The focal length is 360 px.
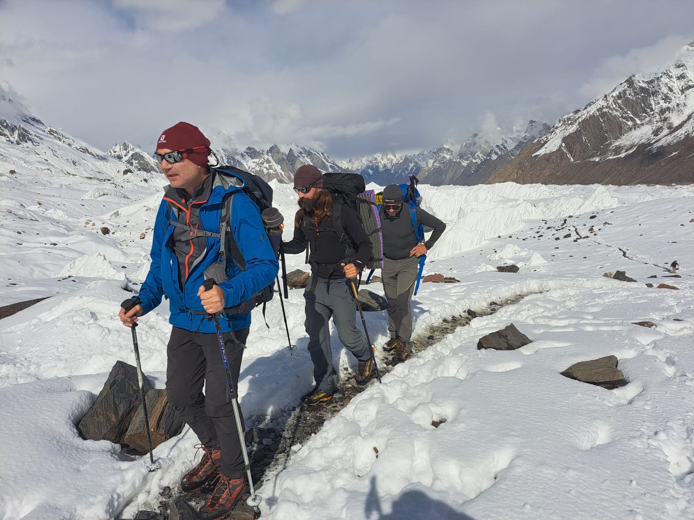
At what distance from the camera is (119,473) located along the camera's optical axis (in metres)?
3.51

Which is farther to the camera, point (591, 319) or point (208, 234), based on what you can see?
point (591, 319)

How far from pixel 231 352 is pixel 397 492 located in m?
1.95

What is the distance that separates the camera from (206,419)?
3.51 meters

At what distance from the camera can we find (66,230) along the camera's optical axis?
24.9 metres

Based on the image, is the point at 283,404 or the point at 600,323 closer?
the point at 283,404

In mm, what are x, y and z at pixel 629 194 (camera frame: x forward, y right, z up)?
(48156, 37954, 8781)

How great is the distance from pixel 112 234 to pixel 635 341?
32426 mm

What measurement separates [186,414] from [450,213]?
60472 mm

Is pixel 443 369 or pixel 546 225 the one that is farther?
pixel 546 225

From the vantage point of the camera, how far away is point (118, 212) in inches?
1580

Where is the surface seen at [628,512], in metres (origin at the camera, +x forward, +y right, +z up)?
(2.53, 1.99, -1.78)

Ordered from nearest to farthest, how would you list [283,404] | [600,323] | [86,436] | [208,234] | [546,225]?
[208,234], [86,436], [283,404], [600,323], [546,225]

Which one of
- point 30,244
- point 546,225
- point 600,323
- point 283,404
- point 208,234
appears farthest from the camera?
point 546,225

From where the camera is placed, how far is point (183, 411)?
336cm

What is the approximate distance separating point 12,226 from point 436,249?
32.6m

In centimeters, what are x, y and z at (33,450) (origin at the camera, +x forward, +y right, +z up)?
(347, -303, -185)

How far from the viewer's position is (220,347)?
3090 millimetres

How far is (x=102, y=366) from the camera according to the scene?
6.36 m

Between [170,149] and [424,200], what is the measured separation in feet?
194

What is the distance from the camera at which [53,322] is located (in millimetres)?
7176

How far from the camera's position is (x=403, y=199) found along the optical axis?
659 cm

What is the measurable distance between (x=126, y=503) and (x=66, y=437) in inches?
41.6
